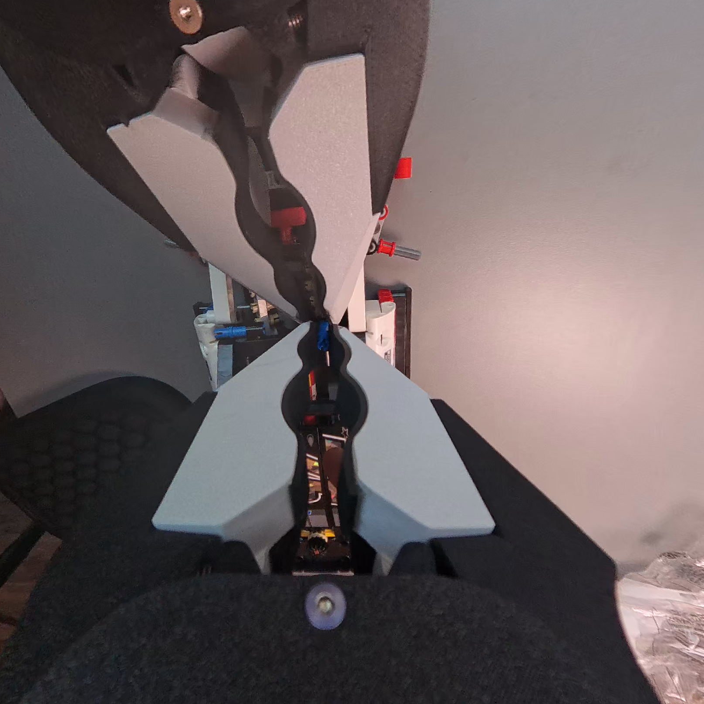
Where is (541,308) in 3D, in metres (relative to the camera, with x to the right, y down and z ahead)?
(0.108, -0.025, 0.211)

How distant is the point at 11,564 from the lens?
0.530 meters

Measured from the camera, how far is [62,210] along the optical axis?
18.4cm

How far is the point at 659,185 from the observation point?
0.604 ft

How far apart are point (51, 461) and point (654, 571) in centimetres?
47.0

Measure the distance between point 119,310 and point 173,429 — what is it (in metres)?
0.171

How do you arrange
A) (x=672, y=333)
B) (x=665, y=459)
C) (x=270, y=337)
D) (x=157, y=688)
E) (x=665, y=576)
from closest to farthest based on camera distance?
(x=157, y=688) → (x=270, y=337) → (x=672, y=333) → (x=665, y=459) → (x=665, y=576)

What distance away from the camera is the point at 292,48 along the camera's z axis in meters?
0.076

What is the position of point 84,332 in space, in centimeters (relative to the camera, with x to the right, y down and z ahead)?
(-17.5, -1.2, 21.6)

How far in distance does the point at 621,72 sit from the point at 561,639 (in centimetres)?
21.7

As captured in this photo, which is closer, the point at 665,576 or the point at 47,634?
the point at 47,634

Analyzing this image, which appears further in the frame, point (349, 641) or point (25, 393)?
point (25, 393)

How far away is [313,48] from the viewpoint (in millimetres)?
76

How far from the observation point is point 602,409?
0.790 feet

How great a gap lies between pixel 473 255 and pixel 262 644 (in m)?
0.194

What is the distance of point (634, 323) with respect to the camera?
0.707ft

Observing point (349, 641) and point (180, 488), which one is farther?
point (180, 488)

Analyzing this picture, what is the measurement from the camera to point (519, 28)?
0.516 feet

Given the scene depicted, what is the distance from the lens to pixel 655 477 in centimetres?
26.6

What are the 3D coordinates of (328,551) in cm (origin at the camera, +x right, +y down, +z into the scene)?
(-1.3, 10.7, 18.4)

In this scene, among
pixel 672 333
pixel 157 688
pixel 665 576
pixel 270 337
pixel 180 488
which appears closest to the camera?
pixel 157 688

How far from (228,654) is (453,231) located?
0.194 metres

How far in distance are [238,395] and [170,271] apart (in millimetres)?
144
